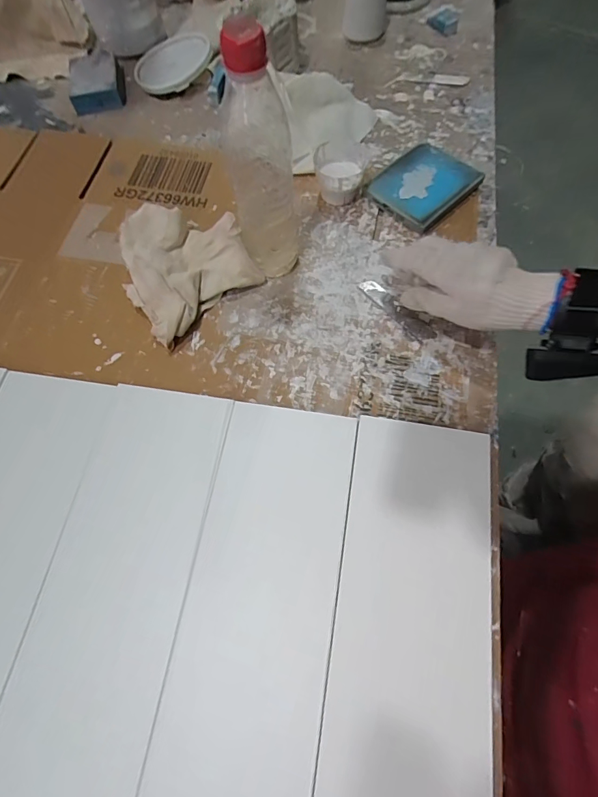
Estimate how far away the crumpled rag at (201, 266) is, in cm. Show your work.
Opposite edges: (126, 295), (234, 217)
Actual size ≈ 15.2 cm
Size in the image = √((234 − 126)² + (295 − 217)²) = 133 px
Focal length ≈ 410 px
Depth = focal length × actual size ÷ size in the image = 410 × 15.2 ÷ 133 = 46.9 cm
